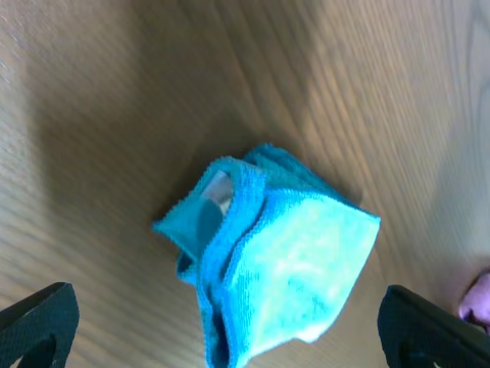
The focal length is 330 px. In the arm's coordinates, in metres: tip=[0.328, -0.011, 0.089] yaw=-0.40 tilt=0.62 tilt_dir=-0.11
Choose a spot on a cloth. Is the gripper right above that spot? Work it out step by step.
Cloth: pixel (274, 238)
Spot straight below the gripper: (114, 202)
Gap right in the picture ≈ 0.072 m
Gap up in the picture ≈ -0.022 m
Picture right, in the arm's axes = (cos(yaw), sin(yaw)) = (cos(-0.40), sin(-0.40)) = (0.921, -0.389)
Picture up, in the arm's axes = (-sin(yaw), cos(yaw)) = (0.389, 0.921)
Move = gap right × picture right + gap up × picture up = 0.072 × (0.921, -0.389) + (-0.022) × (0.389, 0.921) = (0.058, -0.048) m
New position = tip + move = (0.328, -0.011) + (0.058, -0.048) = (0.386, -0.059) m
Distance to move = √(0.058² + (-0.048)²) = 0.075 m
Lined up (within 0.02 m)? 0.075 ≥ 0.02, so no
